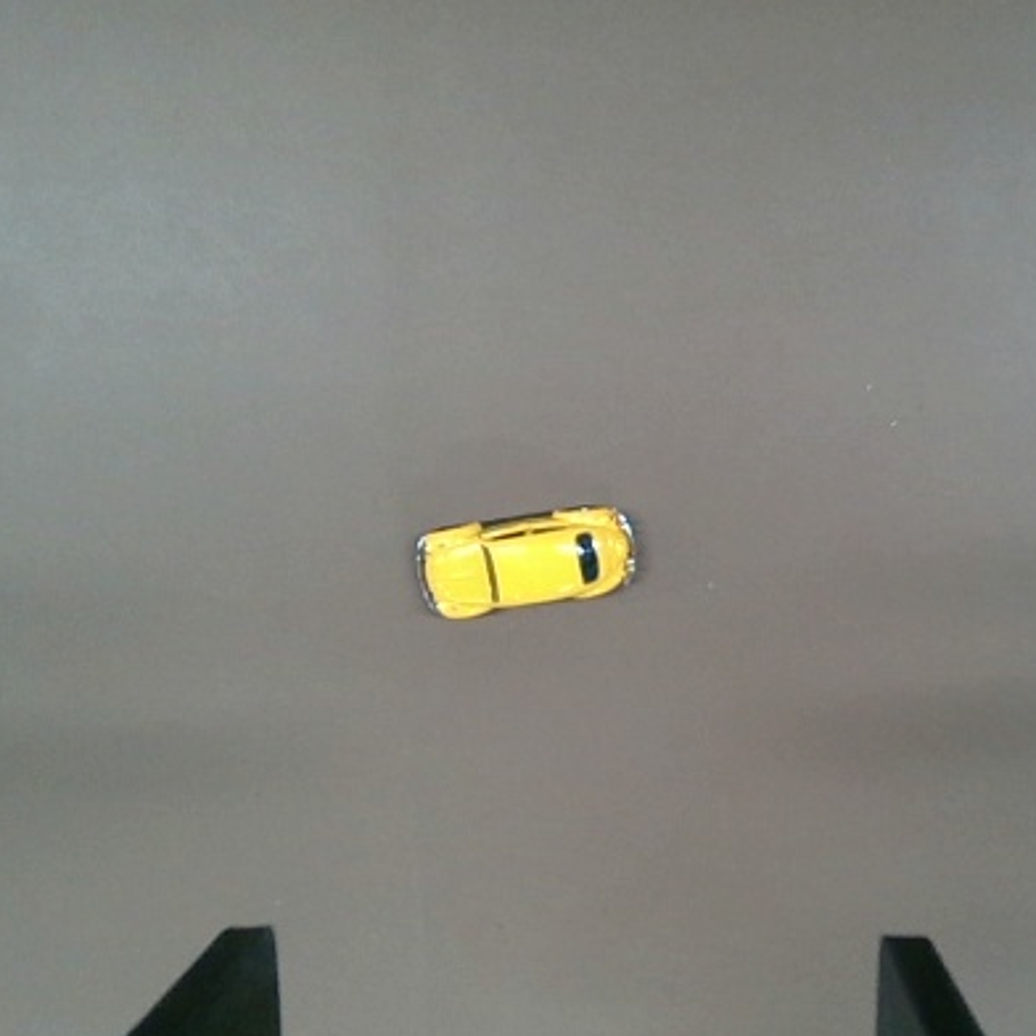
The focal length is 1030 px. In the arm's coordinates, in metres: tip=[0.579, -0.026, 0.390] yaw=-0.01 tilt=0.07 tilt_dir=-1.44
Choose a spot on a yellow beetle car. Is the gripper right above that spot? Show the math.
Yellow beetle car: pixel (484, 566)
Where the gripper would land: (618, 569)
Gap right in the image ≈ -0.067 m
Gap up in the image ≈ 0.003 m
Image right, in the arm's axes = (cos(yaw), sin(yaw)) = (cos(-0.01), sin(-0.01)) = (1.000, -0.010)
Image up, in the arm's axes = (-sin(yaw), cos(yaw)) = (0.010, 1.000)
Move = gap right × image right + gap up × image up = -0.067 × (1.000, -0.010) + 0.003 × (0.010, 1.000) = (-0.067, 0.004) m
Goal = tip + move = (0.579, -0.026) + (-0.067, 0.004) = (0.512, -0.022) m
Distance to move = √((-0.067)² + 0.004²) = 0.067 m
Lined up (within 0.02 m)? 0.067 ≥ 0.02, so no
